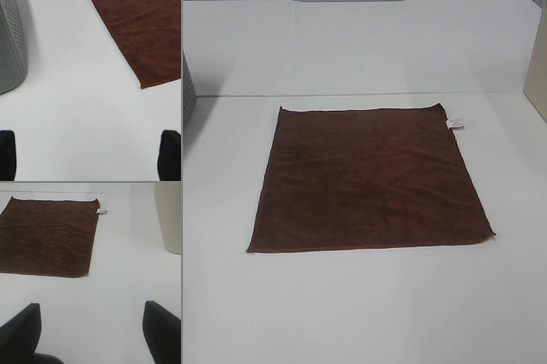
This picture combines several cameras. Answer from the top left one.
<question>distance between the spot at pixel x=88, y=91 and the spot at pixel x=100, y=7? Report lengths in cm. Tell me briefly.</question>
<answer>Approximately 23.8 cm.</answer>
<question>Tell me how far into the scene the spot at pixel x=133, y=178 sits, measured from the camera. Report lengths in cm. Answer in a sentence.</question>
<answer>It's 36.5 cm away.</answer>
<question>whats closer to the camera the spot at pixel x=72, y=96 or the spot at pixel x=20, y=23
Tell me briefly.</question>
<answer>The spot at pixel x=72, y=96.</answer>
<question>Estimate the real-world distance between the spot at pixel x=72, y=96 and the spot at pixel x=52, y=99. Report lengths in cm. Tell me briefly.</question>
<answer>Around 3.5 cm, point to point.</answer>
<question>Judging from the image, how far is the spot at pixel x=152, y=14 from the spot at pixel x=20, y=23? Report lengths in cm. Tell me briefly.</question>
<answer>About 27.6 cm apart.</answer>
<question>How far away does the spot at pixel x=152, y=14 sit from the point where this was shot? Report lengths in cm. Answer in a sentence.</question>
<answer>The depth is 56.8 cm.</answer>
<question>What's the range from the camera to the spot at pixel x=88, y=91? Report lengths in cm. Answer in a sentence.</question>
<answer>That's 46.1 cm.</answer>
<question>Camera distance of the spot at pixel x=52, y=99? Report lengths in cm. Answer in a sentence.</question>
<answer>It's 45.9 cm away.</answer>
